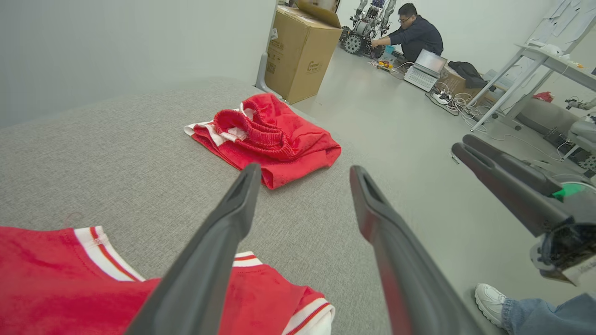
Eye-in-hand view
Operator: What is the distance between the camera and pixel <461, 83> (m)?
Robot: 2.31
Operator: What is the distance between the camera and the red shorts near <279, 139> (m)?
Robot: 0.26
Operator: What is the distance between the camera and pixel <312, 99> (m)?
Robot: 1.42
